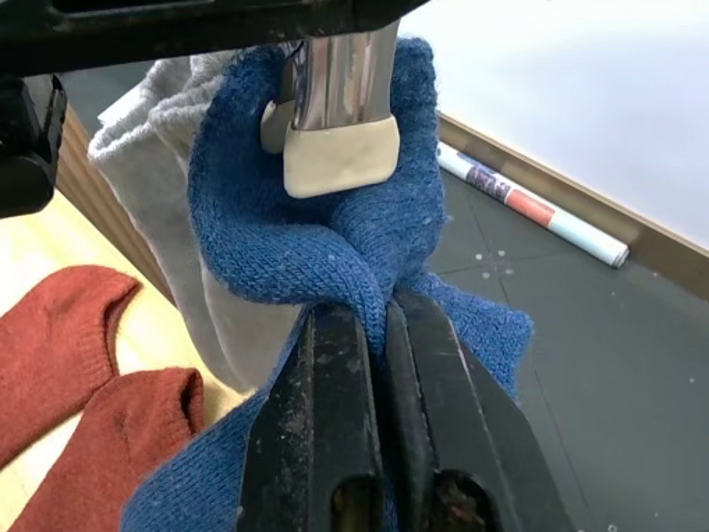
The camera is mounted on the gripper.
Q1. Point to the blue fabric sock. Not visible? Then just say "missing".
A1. [334, 224]

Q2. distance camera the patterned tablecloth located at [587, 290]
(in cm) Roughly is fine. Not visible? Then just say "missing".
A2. missing

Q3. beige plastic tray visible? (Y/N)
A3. N

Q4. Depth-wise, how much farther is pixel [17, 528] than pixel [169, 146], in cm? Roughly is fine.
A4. 13

